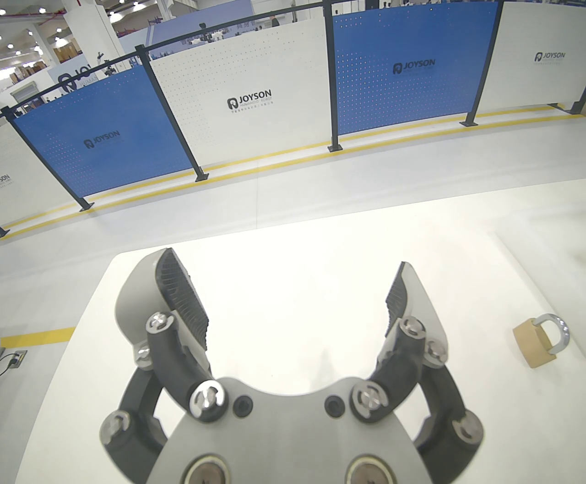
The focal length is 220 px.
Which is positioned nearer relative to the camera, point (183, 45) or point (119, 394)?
point (119, 394)

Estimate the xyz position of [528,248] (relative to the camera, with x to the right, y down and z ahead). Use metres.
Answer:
(0.316, -0.005, 0.266)

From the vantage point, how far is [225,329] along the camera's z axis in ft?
1.013

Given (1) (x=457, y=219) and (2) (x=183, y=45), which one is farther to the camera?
(2) (x=183, y=45)

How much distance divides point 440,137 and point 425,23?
977mm

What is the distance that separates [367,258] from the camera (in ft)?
1.133

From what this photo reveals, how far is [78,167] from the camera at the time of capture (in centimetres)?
227.6

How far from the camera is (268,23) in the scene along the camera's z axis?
64.17 inches

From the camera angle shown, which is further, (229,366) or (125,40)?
(125,40)

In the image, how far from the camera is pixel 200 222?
1.883 metres

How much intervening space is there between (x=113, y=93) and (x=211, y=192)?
1194 mm

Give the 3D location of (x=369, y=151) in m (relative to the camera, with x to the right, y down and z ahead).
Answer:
(0.808, -1.000, 2.162)

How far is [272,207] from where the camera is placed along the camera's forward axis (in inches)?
72.07

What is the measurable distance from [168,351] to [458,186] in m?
2.113

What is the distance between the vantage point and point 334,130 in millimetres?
2220

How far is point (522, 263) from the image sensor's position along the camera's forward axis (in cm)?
28.0

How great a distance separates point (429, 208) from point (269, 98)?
2134mm

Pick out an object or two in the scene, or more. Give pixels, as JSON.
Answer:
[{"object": "padlock", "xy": [537, 342]}]
